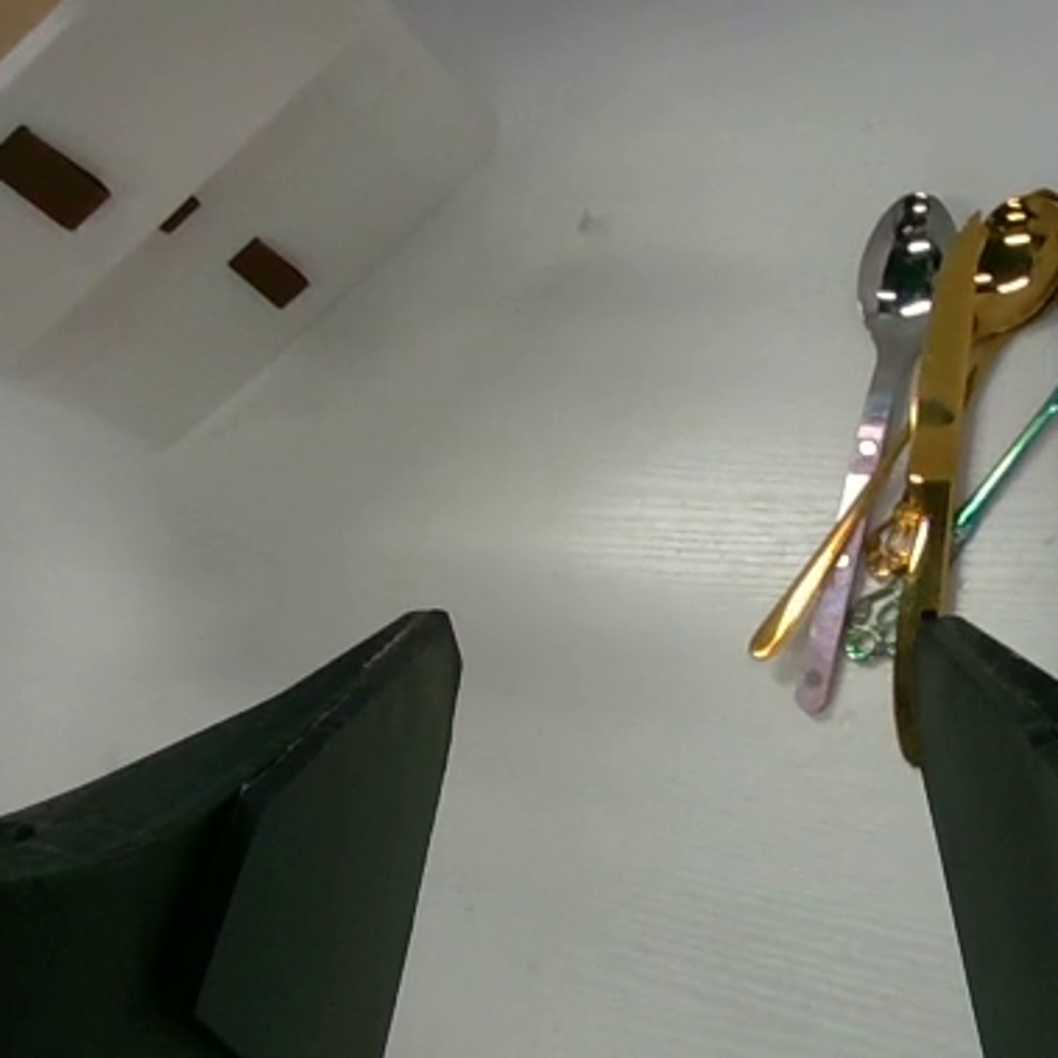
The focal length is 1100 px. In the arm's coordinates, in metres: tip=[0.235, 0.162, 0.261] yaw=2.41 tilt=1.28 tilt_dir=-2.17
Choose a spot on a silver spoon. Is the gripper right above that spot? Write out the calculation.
Silver spoon: at (905, 244)
Spot straight below the gripper: (988, 823)
Gap right in the picture ≈ -0.006 m
Gap up in the picture ≈ 0.219 m
Picture right, in the arm's axes = (cos(yaw), sin(yaw)) = (cos(2.41), sin(2.41)) = (-0.744, 0.668)
Picture up, in the arm's axes = (-sin(yaw), cos(yaw)) = (-0.668, -0.744)
Move = gap right × picture right + gap up × picture up = -0.006 × (-0.744, 0.668) + 0.219 × (-0.668, -0.744) = (-0.142, -0.167) m
Goal = tip + move = (0.235, 0.162) + (-0.142, -0.167) = (0.093, -0.005) m
Distance to move = √((-0.142)² + (-0.167)²) = 0.219 m
Lined up (within 0.02 m)? 0.219 ≥ 0.02, so no
